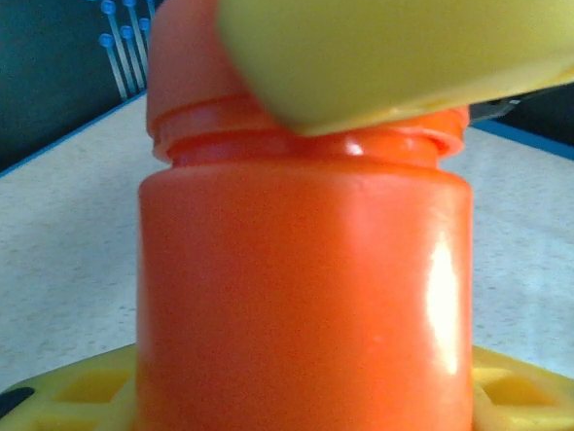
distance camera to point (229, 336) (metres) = 0.046
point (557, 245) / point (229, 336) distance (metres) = 0.490
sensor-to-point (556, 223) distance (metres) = 0.444
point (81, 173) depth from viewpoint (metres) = 0.471
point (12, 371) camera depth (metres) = 0.309
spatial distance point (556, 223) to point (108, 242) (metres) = 0.514
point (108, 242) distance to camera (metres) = 0.400
